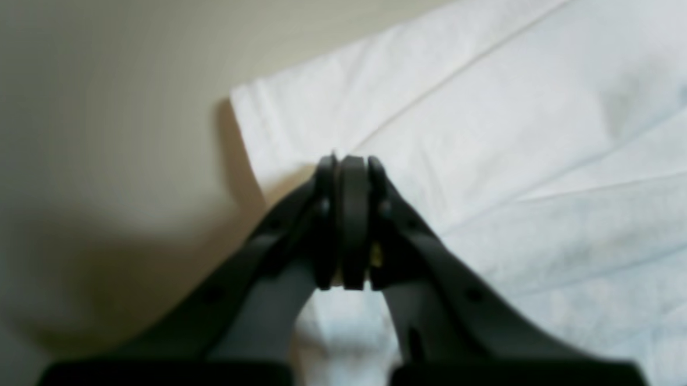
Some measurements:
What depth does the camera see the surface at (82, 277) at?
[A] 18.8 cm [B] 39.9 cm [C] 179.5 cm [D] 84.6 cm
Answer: A
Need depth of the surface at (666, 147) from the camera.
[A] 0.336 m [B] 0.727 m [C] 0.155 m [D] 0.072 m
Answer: C
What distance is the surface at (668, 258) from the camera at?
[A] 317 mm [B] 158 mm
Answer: B
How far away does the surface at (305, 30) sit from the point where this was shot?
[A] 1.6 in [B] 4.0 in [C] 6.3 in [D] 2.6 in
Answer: C
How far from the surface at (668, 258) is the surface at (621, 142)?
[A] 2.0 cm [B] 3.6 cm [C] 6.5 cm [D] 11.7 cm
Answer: C
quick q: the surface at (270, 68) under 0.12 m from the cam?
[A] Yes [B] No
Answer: B
